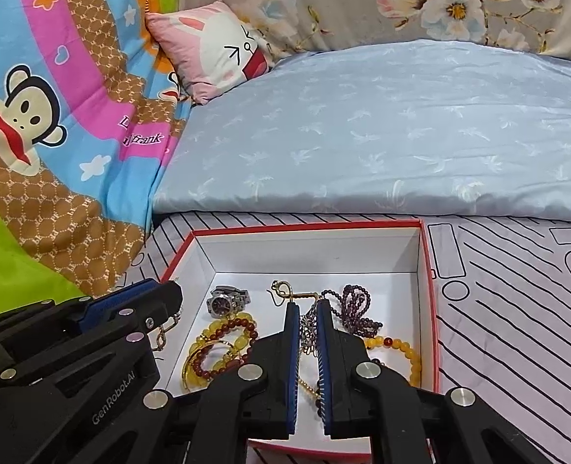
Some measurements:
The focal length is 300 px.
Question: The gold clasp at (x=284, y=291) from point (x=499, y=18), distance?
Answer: 105.7 cm

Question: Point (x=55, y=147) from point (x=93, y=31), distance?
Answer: 31.5 cm

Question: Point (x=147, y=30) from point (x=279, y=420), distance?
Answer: 100.8 cm

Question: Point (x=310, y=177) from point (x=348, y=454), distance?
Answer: 31.7 cm

